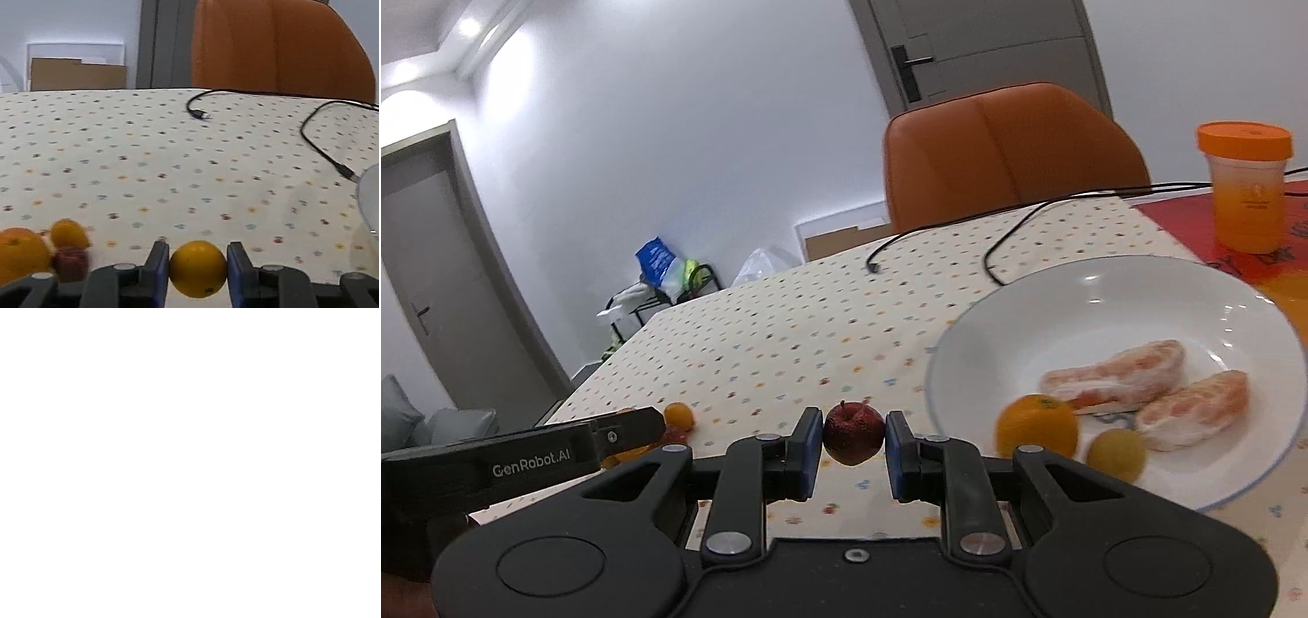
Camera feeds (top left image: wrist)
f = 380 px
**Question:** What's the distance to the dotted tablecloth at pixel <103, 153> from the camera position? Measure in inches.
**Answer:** about 14.4 in

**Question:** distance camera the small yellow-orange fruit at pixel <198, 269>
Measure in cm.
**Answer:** about 12.7 cm

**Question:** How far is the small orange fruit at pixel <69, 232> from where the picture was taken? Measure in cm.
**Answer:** about 23.6 cm

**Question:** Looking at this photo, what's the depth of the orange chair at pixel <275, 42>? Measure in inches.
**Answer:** about 28.5 in

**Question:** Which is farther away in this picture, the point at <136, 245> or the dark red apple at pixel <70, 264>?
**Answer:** the point at <136, 245>

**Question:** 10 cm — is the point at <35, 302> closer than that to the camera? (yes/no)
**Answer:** yes

